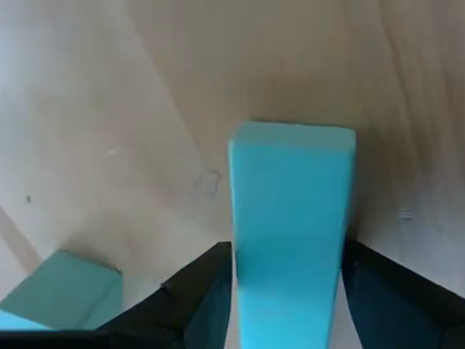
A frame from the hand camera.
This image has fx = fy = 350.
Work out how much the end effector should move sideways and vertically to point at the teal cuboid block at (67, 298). 76 millimetres to the left, then 17 millimetres down
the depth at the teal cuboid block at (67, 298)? 118 millimetres
